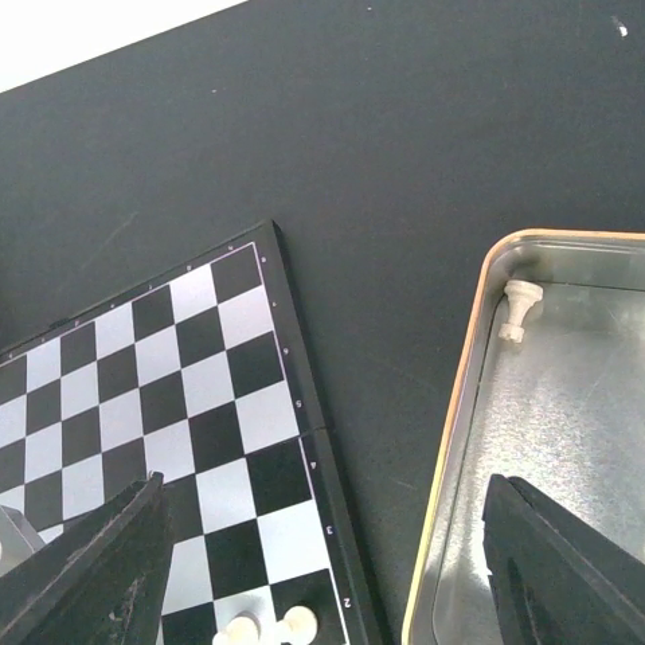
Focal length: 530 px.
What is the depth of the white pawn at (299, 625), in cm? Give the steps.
True size ≈ 1.8 cm
Edges: (277, 625), (317, 625)
Size in the image = 317 − 277 = 40 px
Depth = focal length × true size ÷ size in the image = 530 × 1.8 ÷ 40 = 23.9 cm
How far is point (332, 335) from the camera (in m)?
0.30
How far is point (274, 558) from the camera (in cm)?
25.2
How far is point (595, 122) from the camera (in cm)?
28.6
